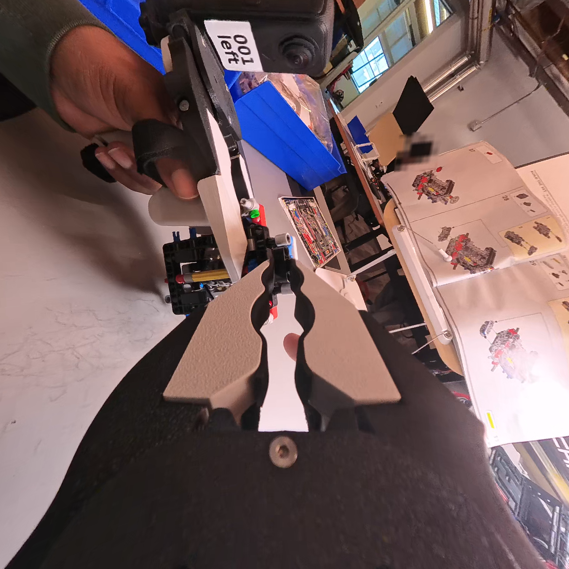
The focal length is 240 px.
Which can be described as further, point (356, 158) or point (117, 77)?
point (356, 158)

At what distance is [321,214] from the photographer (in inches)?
24.83

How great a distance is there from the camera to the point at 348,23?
94.80 inches

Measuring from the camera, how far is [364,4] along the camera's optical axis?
443.1cm

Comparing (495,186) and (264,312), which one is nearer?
(264,312)

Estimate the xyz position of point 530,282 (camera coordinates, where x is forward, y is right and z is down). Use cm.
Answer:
(36.4, 37.5, -0.3)

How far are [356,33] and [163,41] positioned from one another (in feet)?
11.655

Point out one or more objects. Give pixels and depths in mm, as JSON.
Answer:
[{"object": "lego assembly", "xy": [197, 271], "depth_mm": 179}]

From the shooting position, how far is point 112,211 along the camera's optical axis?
20.8 cm

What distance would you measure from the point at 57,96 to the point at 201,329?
0.604 ft

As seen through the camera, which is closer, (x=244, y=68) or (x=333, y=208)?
(x=244, y=68)

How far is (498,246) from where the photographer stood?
14.78 inches

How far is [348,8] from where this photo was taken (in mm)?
2349

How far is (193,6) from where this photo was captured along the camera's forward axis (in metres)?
0.144

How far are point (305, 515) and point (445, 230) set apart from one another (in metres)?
0.477

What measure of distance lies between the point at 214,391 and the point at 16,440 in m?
0.144

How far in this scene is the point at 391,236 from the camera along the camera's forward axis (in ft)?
1.448

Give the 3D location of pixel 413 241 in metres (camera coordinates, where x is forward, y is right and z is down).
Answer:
(0.418, 0.226, -0.076)
